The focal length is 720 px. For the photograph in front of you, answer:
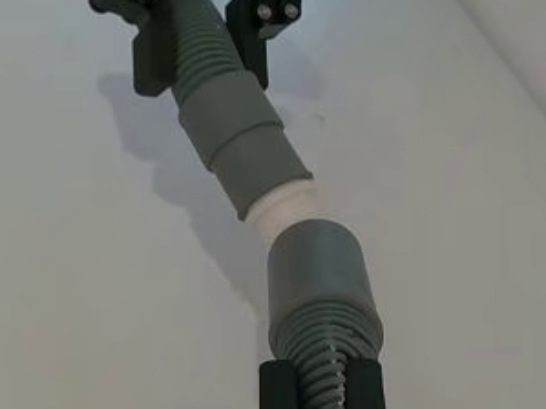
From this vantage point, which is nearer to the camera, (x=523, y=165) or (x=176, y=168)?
(x=176, y=168)

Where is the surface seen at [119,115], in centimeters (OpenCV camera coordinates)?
(-7.4, -4.2, 36.0)

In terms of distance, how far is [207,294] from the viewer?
29.1cm

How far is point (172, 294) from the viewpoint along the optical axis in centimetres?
28.3

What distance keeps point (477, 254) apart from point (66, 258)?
262 millimetres

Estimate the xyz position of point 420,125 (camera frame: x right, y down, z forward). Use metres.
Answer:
(0.109, -0.057, 0.538)

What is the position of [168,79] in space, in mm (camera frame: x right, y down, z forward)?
(-33, -39, 236)

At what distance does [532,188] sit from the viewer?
519mm

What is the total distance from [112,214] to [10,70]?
0.333 feet

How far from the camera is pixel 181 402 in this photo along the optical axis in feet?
0.80

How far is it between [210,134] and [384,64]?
1.297ft

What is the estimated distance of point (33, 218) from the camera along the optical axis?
0.29 m

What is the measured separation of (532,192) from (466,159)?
0.05 meters

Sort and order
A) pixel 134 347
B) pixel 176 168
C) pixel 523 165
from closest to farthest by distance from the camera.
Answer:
pixel 134 347 < pixel 176 168 < pixel 523 165

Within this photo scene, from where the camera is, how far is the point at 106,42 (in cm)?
40.6

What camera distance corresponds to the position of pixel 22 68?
14.12 inches

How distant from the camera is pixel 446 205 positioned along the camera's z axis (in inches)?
18.45

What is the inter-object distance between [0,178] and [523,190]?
361 millimetres

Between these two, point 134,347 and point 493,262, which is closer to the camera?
point 134,347

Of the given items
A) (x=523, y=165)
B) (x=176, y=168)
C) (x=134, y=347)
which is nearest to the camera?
(x=134, y=347)

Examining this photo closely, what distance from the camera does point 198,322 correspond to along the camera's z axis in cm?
27.8

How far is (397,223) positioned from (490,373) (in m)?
0.11
